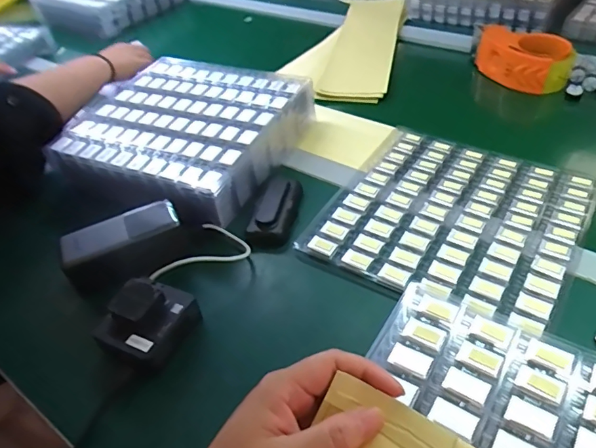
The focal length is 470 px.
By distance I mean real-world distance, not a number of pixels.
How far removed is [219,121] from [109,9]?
2.026 ft

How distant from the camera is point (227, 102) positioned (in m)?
0.652

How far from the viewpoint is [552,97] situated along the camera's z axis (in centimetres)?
73.1

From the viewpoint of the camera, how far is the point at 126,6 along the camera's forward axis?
3.539 feet

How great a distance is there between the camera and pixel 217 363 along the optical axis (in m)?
0.458

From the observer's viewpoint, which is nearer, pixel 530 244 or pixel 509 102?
pixel 530 244

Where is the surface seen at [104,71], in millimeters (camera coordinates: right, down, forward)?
(-324, -255, 797)

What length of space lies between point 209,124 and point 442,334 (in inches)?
15.72

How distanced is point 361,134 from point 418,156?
0.169 metres

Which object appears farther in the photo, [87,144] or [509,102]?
[509,102]

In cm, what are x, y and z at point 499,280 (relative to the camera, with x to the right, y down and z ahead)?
(19.8, 5.5, 46.6)

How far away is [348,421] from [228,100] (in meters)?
0.496

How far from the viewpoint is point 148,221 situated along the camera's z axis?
0.548m

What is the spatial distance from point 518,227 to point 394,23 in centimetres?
57.9

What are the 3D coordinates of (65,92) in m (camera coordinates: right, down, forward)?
(-0.382, -0.215, 0.783)

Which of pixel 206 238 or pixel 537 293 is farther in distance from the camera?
pixel 206 238

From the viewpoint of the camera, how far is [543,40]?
73.3cm

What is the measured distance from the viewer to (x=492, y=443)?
0.309 metres

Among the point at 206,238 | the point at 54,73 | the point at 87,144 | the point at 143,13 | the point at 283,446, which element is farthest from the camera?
the point at 143,13

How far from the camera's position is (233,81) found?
698 millimetres

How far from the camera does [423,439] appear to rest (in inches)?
10.28

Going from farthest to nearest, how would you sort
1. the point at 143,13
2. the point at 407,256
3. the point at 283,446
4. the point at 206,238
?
the point at 143,13
the point at 206,238
the point at 407,256
the point at 283,446

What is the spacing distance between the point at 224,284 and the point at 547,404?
323mm
